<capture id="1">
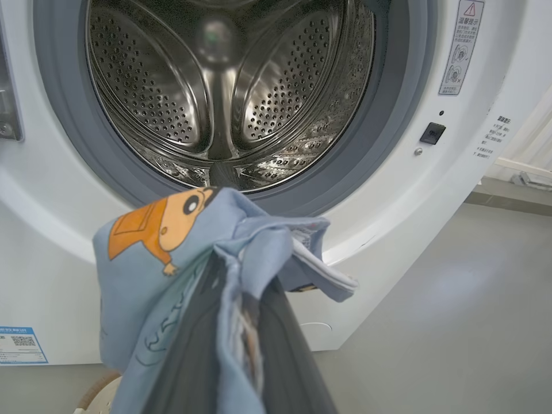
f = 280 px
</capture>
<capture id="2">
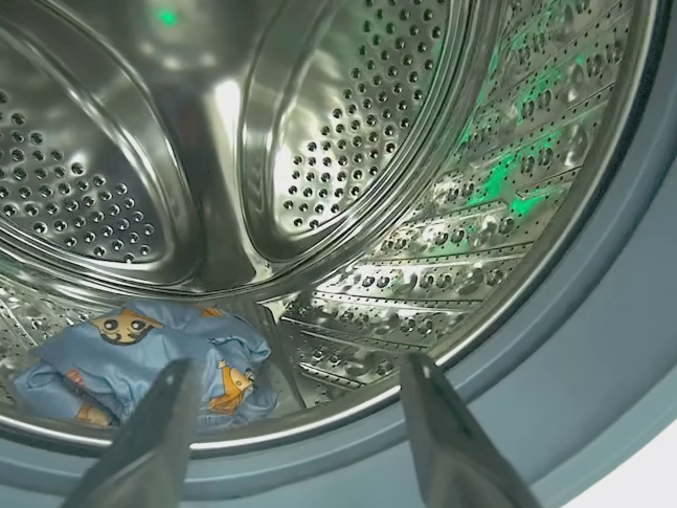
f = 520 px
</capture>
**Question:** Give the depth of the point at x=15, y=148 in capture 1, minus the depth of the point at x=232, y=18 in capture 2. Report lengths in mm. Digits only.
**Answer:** -155

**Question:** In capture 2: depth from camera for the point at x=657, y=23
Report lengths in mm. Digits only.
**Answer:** 189

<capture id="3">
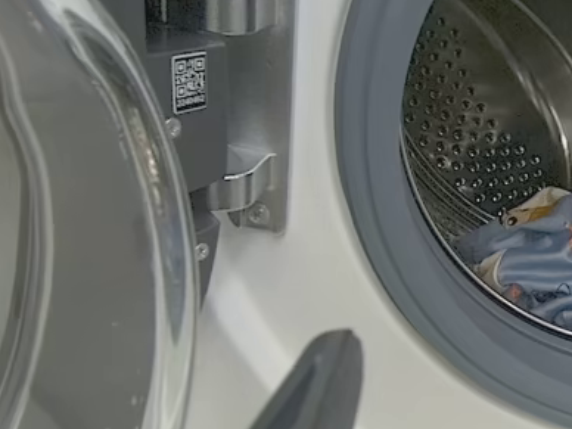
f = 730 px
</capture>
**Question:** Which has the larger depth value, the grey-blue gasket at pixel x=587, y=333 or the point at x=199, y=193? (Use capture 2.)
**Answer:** point at x=199, y=193

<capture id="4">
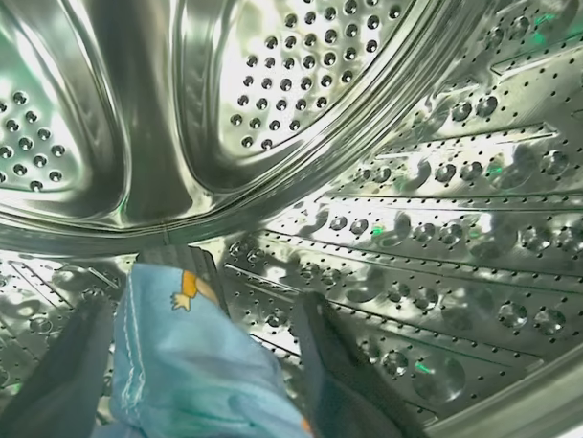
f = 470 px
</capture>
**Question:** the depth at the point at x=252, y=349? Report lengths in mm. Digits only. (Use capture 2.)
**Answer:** 330

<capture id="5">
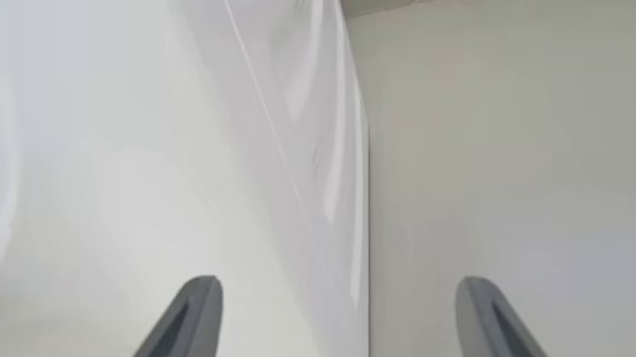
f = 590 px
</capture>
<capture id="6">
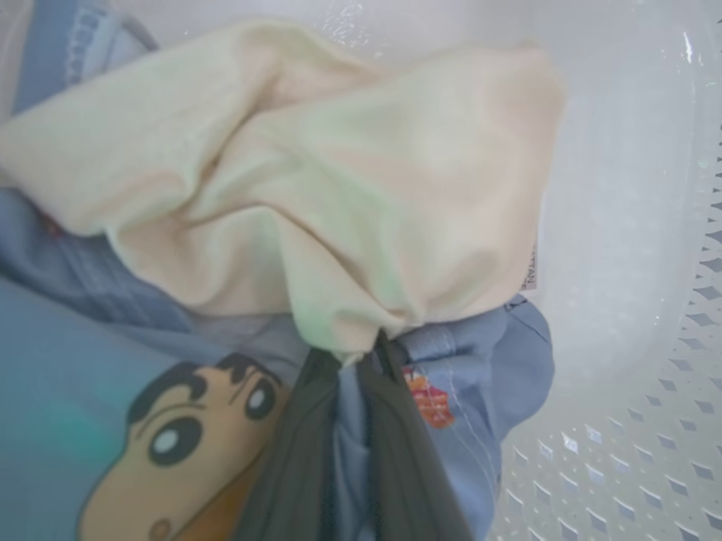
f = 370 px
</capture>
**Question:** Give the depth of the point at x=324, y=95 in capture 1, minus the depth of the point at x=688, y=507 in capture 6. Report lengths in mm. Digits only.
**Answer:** 473

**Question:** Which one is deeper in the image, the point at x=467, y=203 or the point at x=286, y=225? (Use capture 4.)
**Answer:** point at x=286, y=225

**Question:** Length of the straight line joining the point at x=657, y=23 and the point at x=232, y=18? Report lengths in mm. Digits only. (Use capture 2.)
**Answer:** 268

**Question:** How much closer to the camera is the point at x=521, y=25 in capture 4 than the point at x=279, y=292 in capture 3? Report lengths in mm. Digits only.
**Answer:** 87

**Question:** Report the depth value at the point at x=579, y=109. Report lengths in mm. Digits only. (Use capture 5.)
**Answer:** 673

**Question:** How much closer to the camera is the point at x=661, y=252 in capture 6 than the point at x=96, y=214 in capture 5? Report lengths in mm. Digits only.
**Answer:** 130

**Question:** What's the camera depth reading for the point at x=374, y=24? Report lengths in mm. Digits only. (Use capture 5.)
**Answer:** 950

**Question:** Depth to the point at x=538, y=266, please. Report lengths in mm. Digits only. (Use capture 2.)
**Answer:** 241

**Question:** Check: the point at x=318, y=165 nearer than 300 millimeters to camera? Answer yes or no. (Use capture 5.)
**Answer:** no

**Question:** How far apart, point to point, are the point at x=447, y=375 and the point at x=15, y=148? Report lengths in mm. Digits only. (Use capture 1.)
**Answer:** 839

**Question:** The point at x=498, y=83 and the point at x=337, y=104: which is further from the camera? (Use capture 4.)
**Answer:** point at x=337, y=104

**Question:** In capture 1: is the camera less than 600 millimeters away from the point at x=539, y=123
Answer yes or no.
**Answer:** no

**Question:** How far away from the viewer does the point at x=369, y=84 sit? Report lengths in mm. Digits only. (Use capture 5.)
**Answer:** 816

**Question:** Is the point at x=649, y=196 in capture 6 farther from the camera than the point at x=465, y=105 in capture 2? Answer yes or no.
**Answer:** no

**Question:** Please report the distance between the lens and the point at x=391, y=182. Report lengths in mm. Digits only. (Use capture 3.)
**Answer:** 341

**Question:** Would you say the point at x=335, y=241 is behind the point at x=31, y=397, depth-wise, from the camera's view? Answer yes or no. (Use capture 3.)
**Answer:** yes

